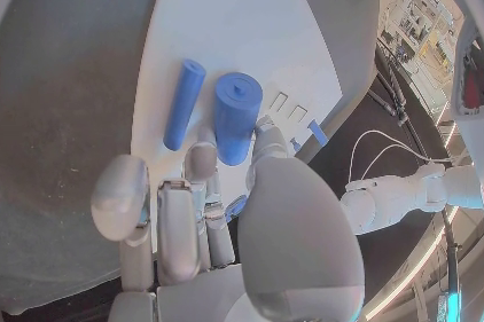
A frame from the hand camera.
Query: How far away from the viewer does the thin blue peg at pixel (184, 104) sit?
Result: Approx. 8.5 centimetres.
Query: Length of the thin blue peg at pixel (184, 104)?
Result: Approx. 5.0 centimetres.
